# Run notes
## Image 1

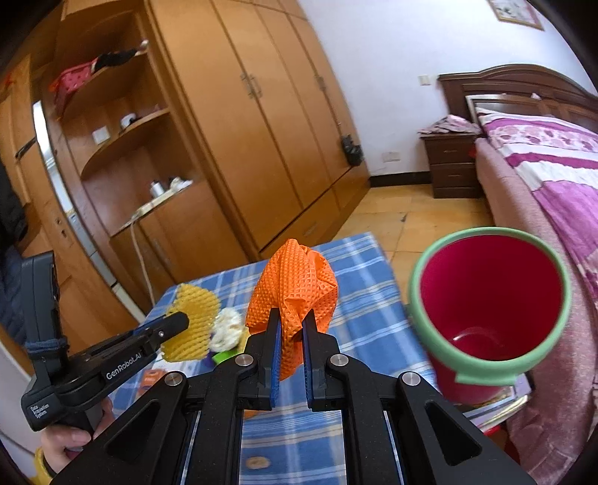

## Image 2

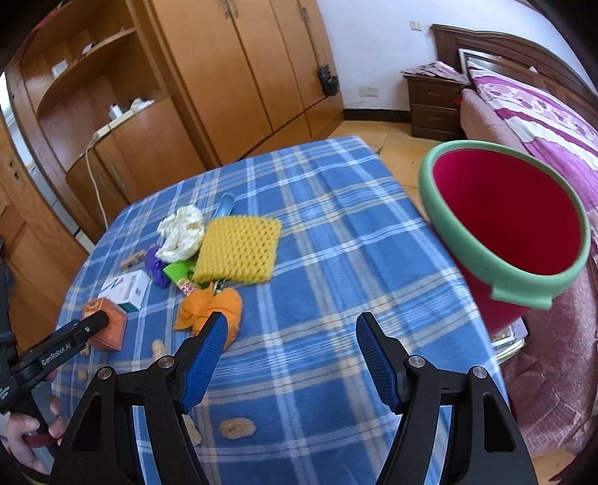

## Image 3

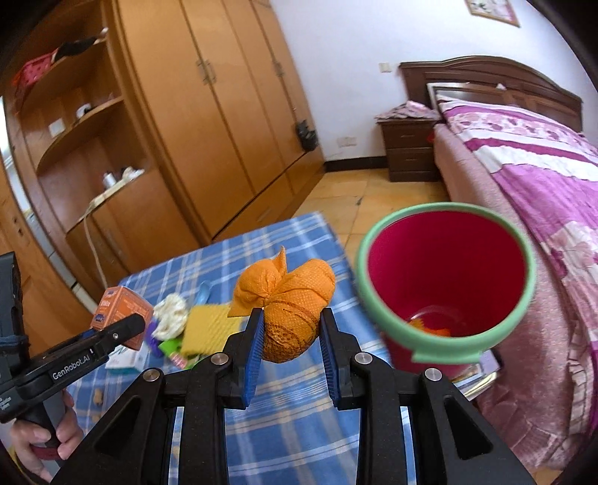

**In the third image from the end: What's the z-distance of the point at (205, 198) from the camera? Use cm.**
Approx. 91.1cm.

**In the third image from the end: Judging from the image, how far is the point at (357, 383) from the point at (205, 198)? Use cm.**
Approx. 97.7cm.

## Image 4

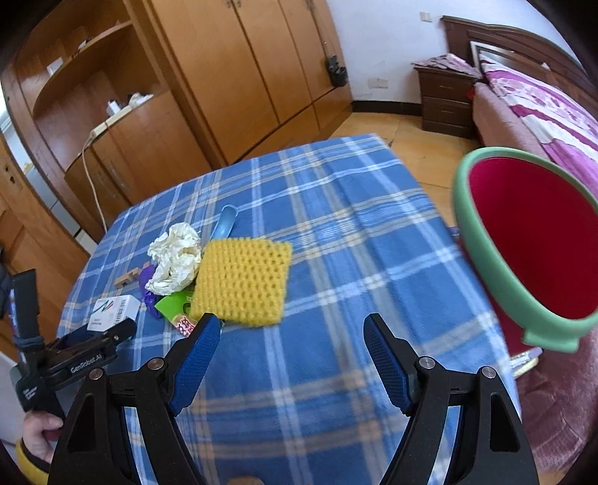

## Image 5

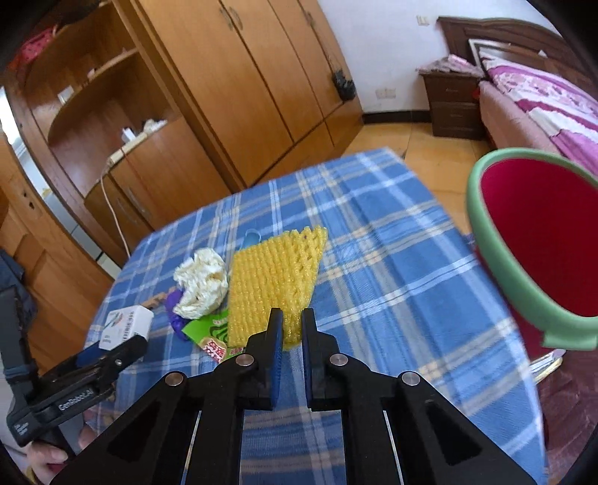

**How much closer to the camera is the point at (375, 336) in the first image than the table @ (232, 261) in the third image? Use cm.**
15.9cm.

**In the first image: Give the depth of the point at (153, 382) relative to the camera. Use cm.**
Approx. 25.4cm.

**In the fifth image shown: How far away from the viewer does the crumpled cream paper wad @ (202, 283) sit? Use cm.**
Approx. 20.0cm.

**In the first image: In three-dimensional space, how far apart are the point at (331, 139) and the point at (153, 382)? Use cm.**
Approx. 170.8cm.

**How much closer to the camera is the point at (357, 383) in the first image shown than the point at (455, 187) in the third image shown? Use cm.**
82.9cm.

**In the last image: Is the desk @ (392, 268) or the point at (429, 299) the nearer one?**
The point at (429, 299).

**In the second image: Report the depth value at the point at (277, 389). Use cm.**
Approx. 14.1cm.

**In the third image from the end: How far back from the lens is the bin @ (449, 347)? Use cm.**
Approx. 17.2cm.

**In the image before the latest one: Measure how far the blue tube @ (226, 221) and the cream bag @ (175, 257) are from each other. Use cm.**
Approx. 7.7cm.

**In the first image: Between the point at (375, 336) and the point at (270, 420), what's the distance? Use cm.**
Approx. 16.4cm.

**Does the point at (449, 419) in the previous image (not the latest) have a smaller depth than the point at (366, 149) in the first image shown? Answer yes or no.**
Yes.

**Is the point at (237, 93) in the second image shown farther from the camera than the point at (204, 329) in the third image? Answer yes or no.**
Yes.

